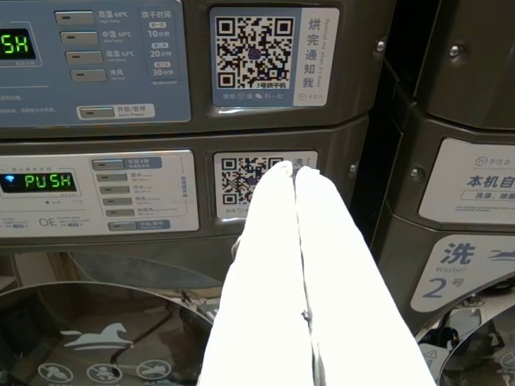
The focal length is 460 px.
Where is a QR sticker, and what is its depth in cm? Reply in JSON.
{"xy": [255, 38], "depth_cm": 36.4}
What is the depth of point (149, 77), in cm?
37.2
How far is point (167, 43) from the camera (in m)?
0.354
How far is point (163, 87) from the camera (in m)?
0.379
